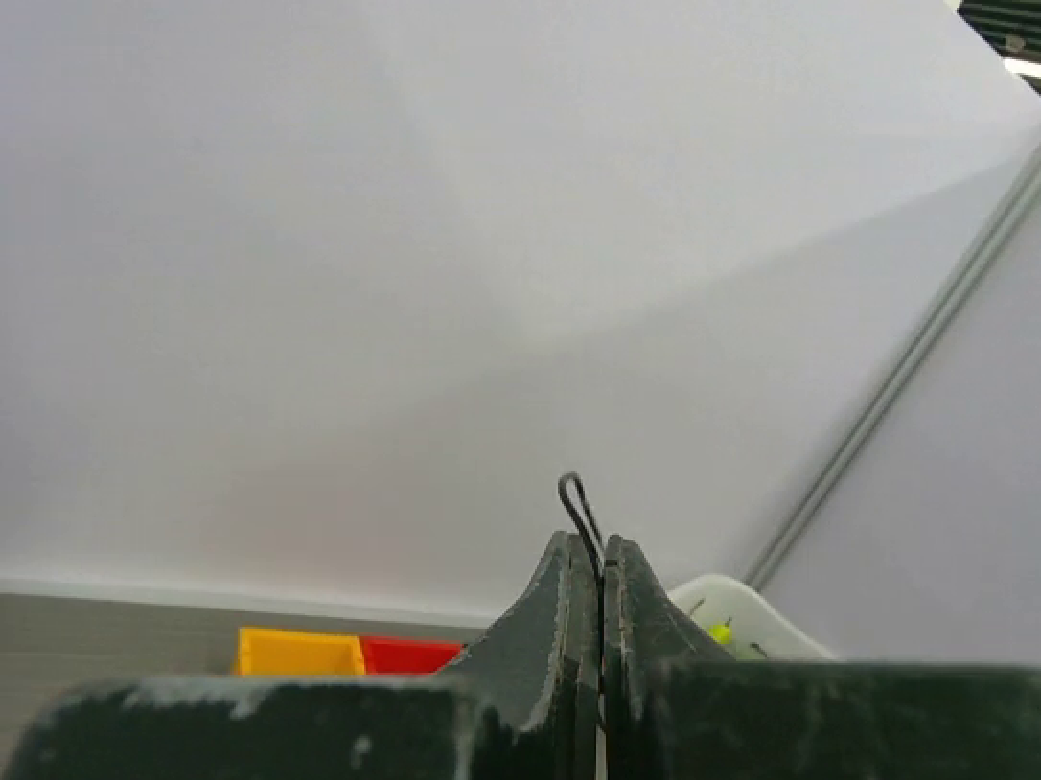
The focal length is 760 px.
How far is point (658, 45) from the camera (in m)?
0.73
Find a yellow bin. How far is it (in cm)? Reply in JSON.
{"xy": [275, 652], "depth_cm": 75.0}
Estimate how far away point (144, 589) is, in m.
0.82
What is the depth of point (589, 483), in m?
1.01
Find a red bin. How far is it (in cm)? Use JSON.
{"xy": [390, 656], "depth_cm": 83.2}
